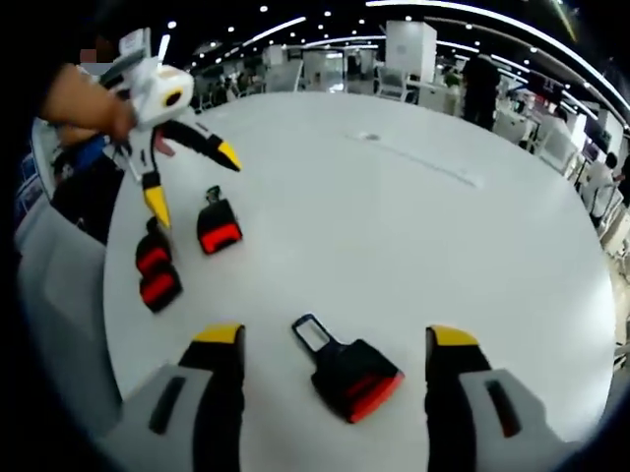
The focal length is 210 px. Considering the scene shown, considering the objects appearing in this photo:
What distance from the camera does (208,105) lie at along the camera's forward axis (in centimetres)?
407.7

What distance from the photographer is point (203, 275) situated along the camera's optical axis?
7.75 inches

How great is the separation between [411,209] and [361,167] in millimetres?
123

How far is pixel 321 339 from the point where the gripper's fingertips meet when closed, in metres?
0.03

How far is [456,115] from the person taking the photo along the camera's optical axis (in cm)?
212.2

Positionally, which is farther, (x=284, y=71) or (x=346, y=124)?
(x=284, y=71)

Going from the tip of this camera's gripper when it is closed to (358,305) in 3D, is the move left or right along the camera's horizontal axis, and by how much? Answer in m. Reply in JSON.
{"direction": "right", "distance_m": 0.024}

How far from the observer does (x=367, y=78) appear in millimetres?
3974

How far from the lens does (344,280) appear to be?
7.32 inches

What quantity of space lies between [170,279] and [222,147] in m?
0.16

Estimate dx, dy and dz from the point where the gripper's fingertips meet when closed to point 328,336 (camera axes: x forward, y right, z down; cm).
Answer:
(2.0, -0.2, 1.2)

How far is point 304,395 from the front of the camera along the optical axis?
4.68 inches

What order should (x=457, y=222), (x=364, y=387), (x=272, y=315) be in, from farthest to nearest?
(x=457, y=222)
(x=272, y=315)
(x=364, y=387)

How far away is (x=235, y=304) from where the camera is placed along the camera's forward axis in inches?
6.84

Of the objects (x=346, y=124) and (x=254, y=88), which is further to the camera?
(x=254, y=88)

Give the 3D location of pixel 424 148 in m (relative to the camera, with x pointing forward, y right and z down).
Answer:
(0.381, 0.213, -0.195)

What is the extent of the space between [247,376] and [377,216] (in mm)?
214

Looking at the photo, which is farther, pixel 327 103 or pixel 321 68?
pixel 321 68

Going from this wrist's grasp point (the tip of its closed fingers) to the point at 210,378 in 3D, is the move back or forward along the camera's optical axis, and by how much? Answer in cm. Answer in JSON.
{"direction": "back", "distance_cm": 6.9}

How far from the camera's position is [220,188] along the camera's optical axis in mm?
317

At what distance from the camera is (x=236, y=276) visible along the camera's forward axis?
0.20 m

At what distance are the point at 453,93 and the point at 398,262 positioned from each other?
322.5 centimetres

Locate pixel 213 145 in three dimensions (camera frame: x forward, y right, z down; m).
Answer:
(0.203, -0.134, -0.112)

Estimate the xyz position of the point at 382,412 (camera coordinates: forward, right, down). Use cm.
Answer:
(10.5, 4.0, 12.3)

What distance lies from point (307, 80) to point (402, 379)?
20.134ft

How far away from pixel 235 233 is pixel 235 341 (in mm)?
154

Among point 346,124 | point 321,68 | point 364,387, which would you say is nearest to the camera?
point 364,387
